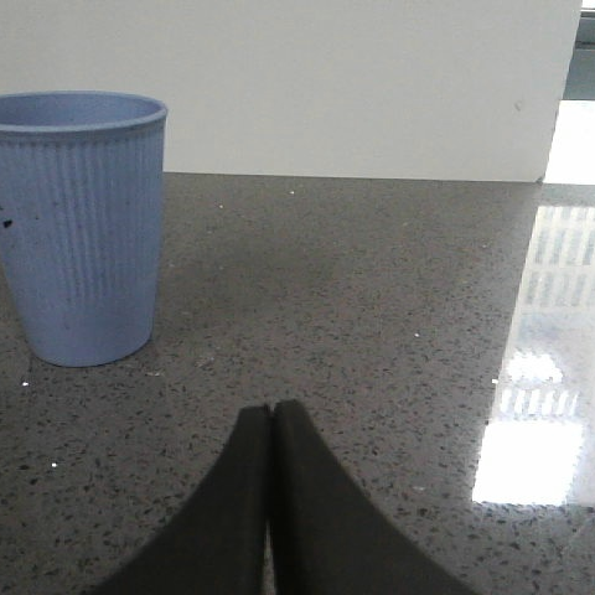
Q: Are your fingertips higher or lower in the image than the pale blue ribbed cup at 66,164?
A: The fingertips are lower in the image.
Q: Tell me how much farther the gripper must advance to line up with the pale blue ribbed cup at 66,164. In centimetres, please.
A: Something like 12.5cm.
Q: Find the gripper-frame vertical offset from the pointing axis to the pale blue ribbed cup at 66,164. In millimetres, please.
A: The gripper should go 34mm up.
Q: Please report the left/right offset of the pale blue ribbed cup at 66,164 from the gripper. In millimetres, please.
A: Roughly 76mm left.
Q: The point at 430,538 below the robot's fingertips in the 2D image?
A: Yes.
